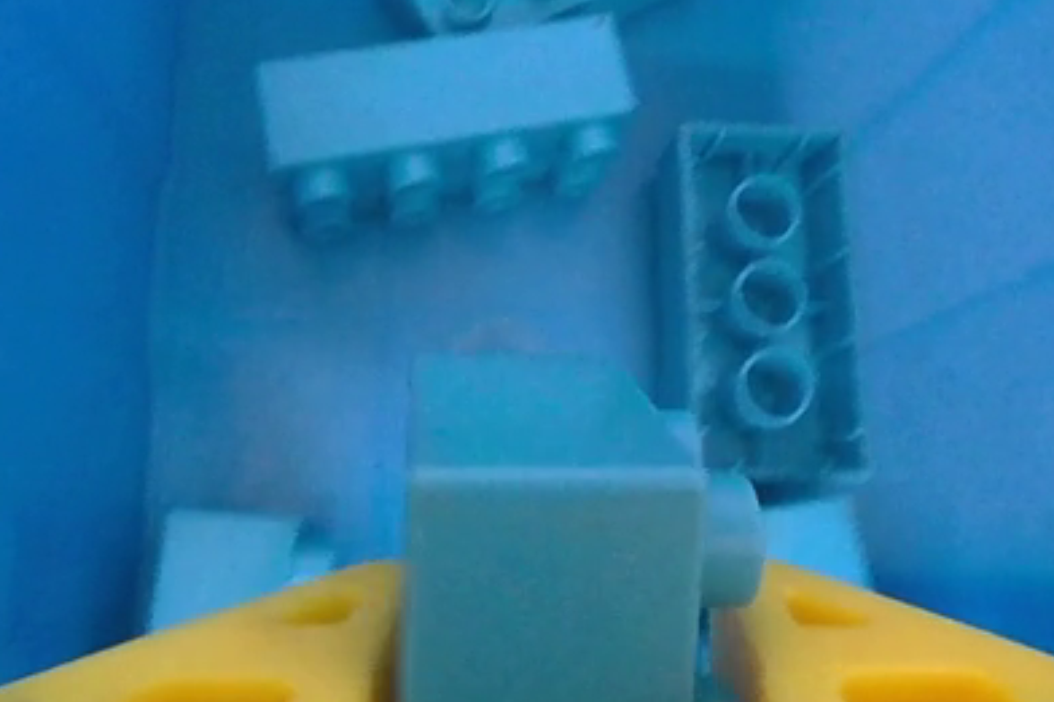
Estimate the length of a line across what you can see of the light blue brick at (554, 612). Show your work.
Physical size ~ 1.9 cm
Endpoints: (401, 606), (699, 619)
Size in pixels = sqrt((699 - 401)**2 + (619 - 606)**2) = 298 px
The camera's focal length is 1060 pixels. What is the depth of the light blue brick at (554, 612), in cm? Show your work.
Depth = focal length * physical size / size in pixels = 1060 * 1.9 / 298 = 6.8 cm
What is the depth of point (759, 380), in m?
0.19
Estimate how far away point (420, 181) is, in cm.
18.1
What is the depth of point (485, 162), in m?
0.18
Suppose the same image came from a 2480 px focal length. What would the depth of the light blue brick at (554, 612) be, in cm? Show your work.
Depth = focal length * physical size / size in pixels = 2480 * 1.9 / 298 = 15.8 cm
